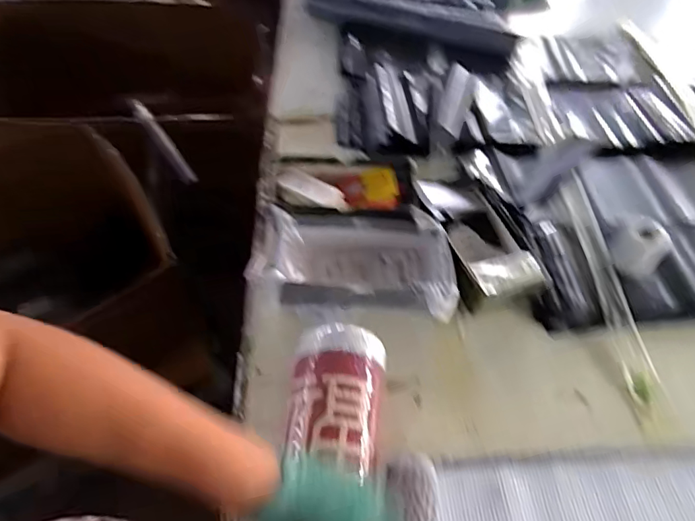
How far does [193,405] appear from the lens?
0.397 metres

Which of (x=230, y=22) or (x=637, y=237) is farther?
(x=230, y=22)

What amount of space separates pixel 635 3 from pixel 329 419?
244.3cm

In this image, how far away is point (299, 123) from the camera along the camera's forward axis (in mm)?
919

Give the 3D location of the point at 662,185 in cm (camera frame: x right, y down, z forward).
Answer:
(52.2, -12.4, 84.9)

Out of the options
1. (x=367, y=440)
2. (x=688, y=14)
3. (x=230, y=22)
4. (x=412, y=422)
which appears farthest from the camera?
(x=688, y=14)

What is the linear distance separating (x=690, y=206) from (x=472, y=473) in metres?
0.603

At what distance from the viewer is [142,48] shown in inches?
63.52

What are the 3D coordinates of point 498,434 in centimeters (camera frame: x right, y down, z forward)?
(17.7, 20.3, 60.1)

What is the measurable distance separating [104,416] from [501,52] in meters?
1.033

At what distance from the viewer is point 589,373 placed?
2.145 ft

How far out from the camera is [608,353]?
666mm

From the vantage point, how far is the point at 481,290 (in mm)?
648

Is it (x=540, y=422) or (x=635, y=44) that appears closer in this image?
(x=540, y=422)

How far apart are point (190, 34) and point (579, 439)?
1.490 metres

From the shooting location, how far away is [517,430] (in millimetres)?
607

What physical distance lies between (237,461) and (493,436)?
331mm

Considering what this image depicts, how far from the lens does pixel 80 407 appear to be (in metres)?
0.363

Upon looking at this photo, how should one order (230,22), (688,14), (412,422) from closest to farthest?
(412,422), (230,22), (688,14)

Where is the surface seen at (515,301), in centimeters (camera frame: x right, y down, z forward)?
(22.6, 5.4, 69.0)

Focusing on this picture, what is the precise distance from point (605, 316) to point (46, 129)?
43.43 inches

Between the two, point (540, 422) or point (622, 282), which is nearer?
point (540, 422)

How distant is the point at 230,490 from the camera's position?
383mm
